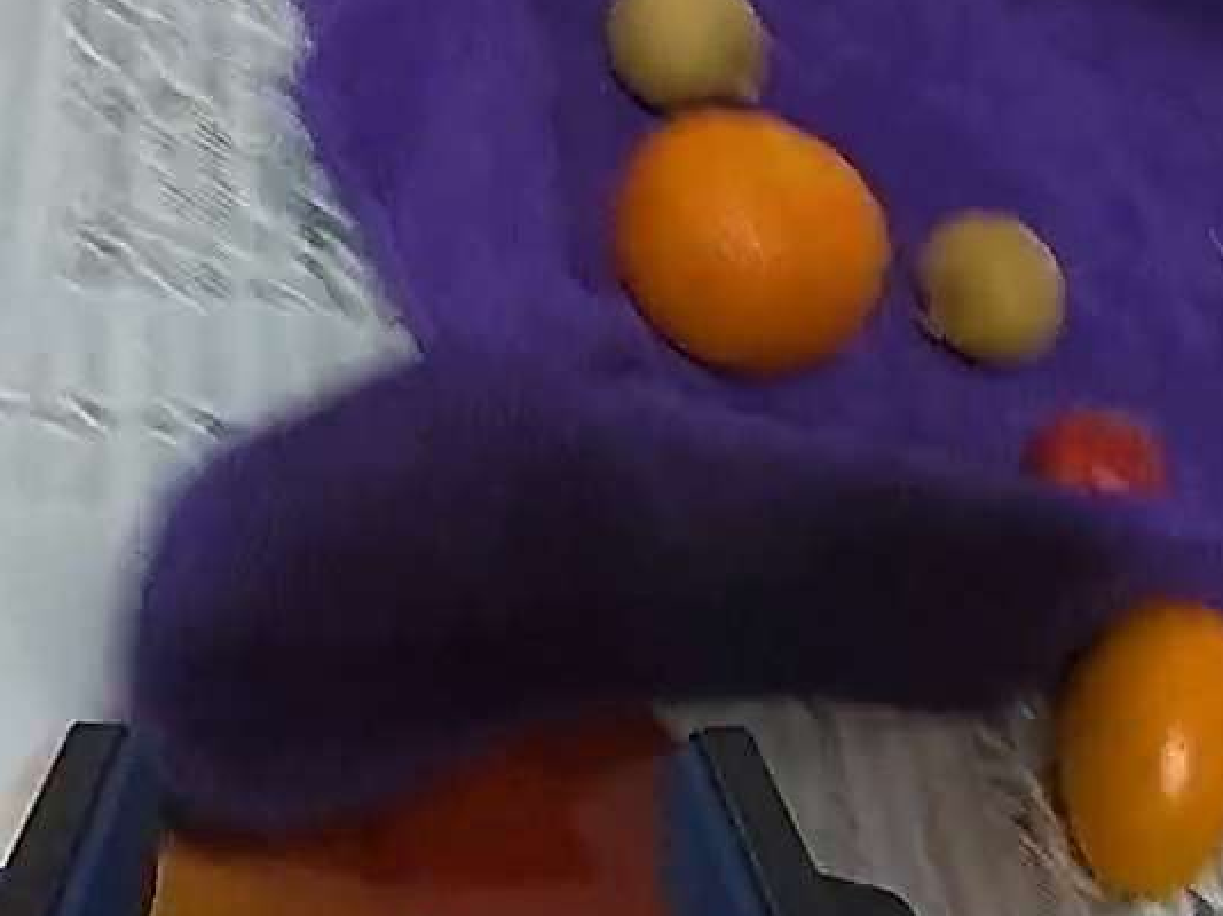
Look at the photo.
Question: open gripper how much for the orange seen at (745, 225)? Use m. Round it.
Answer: Maybe 0.04 m.

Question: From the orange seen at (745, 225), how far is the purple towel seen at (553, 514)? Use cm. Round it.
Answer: Around 7 cm, point to point.

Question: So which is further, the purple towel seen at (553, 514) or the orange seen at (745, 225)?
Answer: The orange, I'd say.

